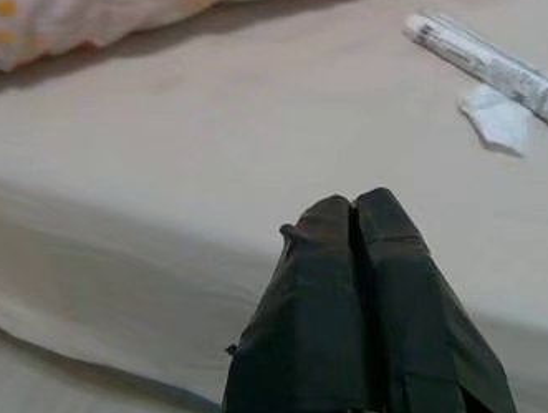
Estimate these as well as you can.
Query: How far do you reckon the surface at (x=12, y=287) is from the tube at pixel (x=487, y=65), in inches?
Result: About 18.3 inches.
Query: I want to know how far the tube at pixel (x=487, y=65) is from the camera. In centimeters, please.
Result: About 49.5 centimeters.
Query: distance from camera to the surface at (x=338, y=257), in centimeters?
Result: About 7.9 centimeters.
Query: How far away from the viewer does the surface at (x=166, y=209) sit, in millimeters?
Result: About 479 millimeters.
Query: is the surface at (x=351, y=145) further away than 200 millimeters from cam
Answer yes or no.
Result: Yes.
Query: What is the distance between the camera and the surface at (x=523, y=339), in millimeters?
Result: About 416 millimeters.
